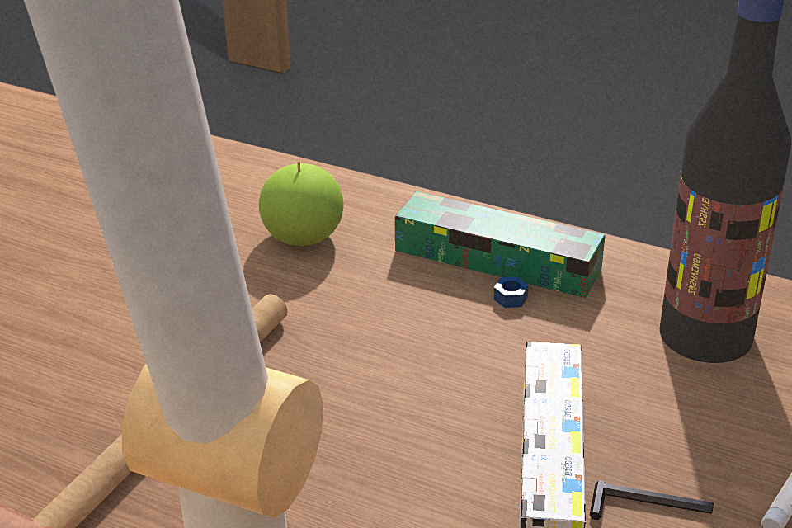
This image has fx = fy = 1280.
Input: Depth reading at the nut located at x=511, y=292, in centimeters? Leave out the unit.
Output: 108.3
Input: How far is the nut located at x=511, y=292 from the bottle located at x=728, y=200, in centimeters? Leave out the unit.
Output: 21.8
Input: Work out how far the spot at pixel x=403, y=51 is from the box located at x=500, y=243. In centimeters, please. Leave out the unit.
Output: 257.8
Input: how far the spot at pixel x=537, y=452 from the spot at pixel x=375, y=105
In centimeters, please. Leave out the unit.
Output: 253.3
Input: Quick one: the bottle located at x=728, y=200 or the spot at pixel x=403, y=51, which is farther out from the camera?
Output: spot at pixel x=403, y=51
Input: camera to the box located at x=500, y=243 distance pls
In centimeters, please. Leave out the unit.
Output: 110.4
